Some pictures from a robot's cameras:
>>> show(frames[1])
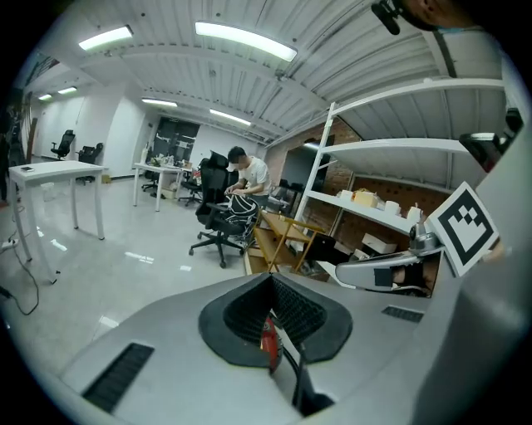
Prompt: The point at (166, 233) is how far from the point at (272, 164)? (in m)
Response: 3.61

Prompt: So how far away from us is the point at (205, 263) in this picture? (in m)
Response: 1.18

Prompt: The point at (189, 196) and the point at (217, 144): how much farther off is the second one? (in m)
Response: 1.17

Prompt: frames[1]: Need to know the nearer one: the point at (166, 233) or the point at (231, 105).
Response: point at (166, 233)

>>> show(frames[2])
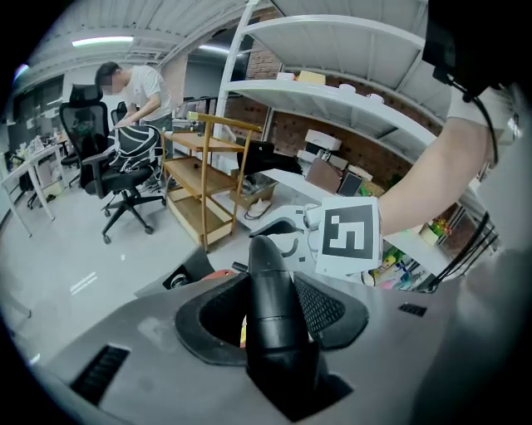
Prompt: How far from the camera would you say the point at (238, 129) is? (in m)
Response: 1.35

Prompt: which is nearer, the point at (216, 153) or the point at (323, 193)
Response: point at (323, 193)

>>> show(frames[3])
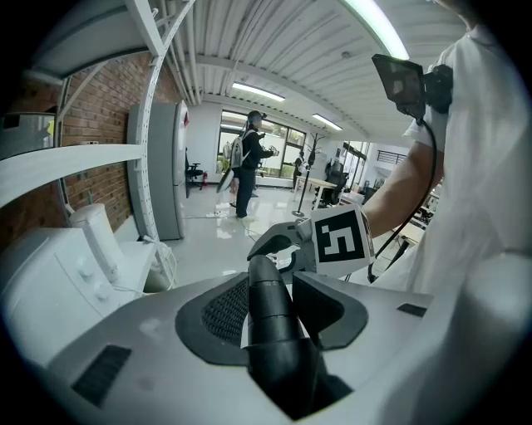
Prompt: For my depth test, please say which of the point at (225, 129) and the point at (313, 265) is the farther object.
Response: point at (225, 129)

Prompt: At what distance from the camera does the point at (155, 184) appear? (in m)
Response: 0.98

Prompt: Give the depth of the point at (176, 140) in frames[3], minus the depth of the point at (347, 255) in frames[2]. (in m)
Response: 0.83

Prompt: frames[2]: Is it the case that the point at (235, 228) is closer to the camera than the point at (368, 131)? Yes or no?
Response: No.

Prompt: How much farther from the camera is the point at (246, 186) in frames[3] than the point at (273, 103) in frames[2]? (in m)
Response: 1.11

